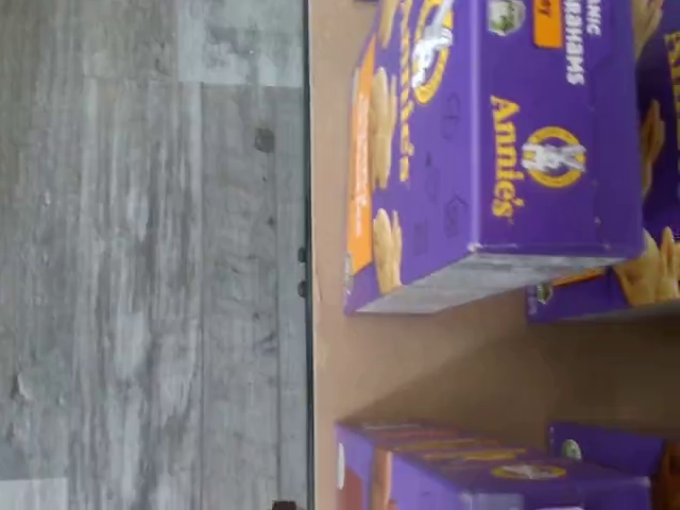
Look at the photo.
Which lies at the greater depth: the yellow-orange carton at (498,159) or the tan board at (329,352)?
the tan board

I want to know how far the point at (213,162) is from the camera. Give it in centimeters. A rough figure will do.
42 cm

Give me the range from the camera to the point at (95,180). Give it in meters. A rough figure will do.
0.41 m

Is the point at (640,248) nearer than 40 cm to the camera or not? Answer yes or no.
yes

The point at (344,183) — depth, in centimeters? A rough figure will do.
36 cm

